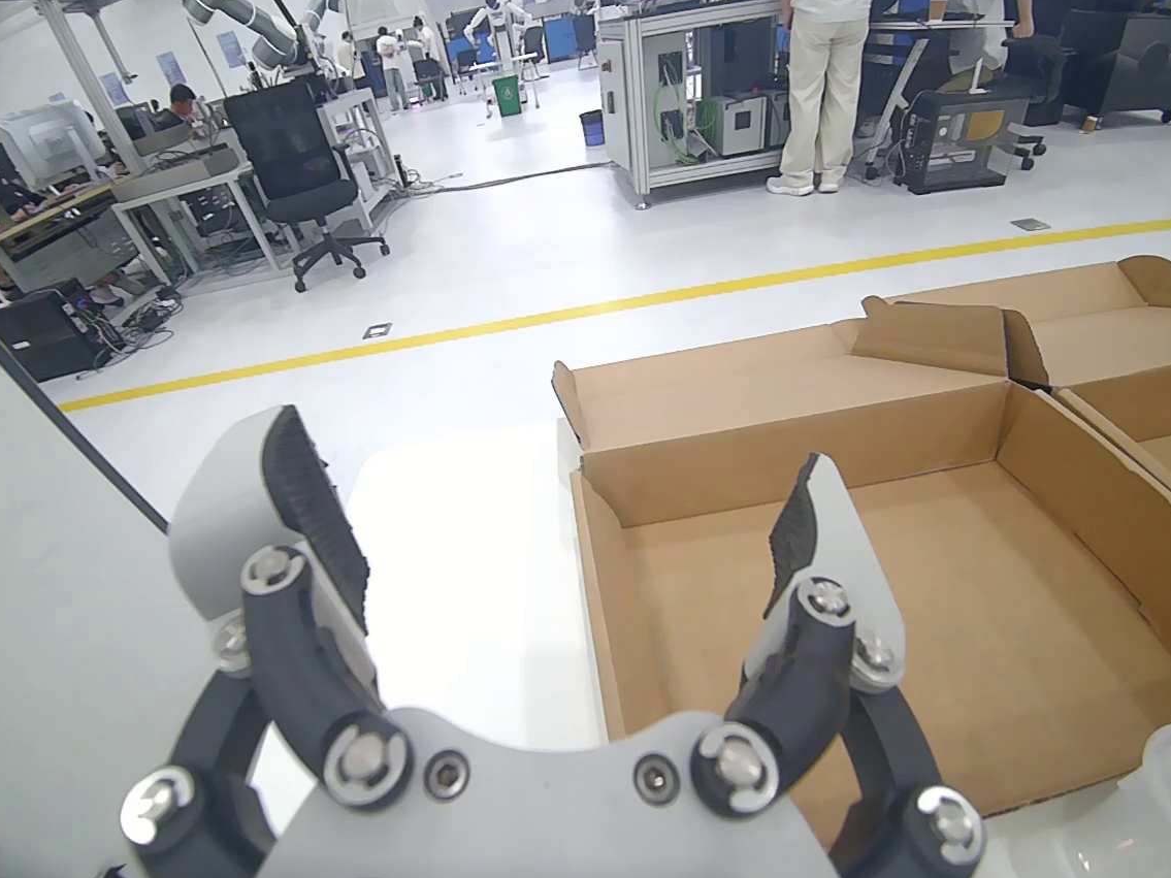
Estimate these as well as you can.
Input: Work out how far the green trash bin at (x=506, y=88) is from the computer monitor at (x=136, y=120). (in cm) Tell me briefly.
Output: Close to 362.6 centimeters.
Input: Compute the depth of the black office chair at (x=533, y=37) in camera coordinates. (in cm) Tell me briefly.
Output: Estimated at 560.8 centimeters.
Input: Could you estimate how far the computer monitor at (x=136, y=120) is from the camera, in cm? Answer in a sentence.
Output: I'd estimate 347.8 centimeters.
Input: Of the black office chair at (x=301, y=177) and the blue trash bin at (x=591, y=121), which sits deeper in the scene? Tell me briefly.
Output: The blue trash bin.
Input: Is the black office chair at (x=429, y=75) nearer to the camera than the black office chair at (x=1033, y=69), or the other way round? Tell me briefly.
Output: The black office chair at (x=1033, y=69), I think.
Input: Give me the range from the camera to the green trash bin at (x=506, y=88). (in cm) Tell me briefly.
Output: Around 544.3 centimeters.
